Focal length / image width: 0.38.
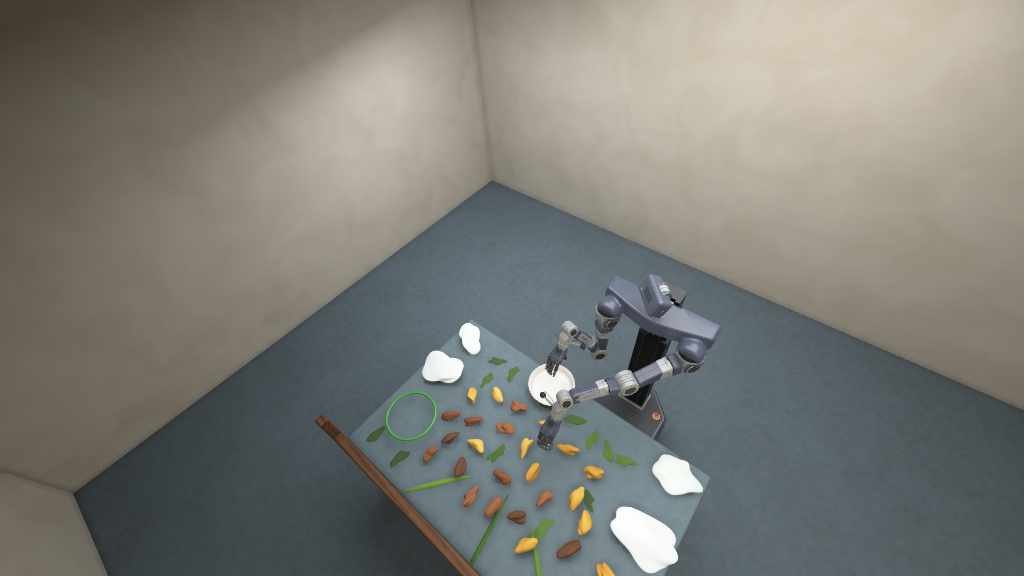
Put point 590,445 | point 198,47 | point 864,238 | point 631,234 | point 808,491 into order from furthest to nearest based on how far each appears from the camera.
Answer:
point 631,234 → point 864,238 → point 808,491 → point 198,47 → point 590,445

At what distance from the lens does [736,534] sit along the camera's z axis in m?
2.443

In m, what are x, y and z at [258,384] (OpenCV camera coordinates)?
(-2.075, 0.790, 3.336)

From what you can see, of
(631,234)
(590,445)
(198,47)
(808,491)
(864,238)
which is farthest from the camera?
(631,234)

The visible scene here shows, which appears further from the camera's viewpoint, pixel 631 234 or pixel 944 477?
pixel 631 234

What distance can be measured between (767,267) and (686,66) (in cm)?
172.4

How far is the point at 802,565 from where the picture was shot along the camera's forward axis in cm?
232.5

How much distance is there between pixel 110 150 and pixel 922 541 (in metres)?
5.081

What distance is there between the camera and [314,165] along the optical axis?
316.0cm

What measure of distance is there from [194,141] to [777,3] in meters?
3.527

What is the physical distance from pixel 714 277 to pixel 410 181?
9.913 feet

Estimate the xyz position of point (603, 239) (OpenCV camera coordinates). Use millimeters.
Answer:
(939, -498, 4183)

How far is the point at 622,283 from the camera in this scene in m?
2.017

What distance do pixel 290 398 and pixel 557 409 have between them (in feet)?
7.973

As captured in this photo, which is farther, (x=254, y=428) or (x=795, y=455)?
(x=254, y=428)

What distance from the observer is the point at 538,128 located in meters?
4.008

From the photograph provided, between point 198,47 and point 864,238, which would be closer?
point 198,47

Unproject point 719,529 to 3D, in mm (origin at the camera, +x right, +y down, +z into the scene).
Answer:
(1255, 1461, 2466)

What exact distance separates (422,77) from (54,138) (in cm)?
240.6

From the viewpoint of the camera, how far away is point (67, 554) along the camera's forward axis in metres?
2.393

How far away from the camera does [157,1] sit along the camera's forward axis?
6.926ft

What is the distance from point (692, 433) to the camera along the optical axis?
9.345 feet

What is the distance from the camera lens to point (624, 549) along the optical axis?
1.794 m
